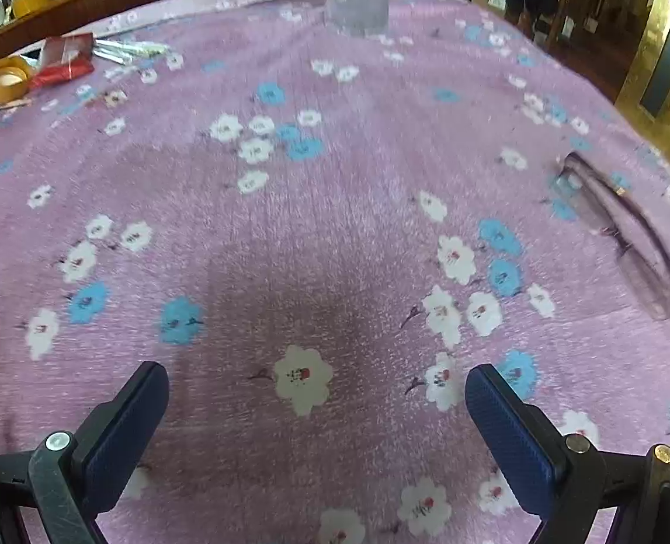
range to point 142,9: 42.1 centimeters
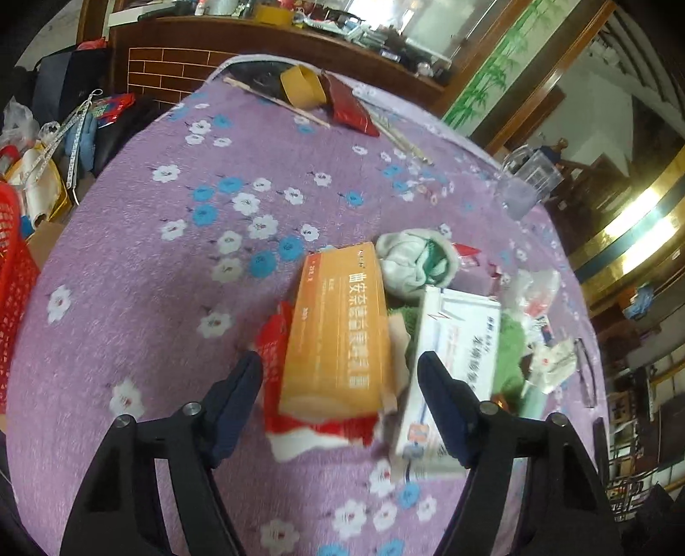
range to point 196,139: 20.5 centimeters
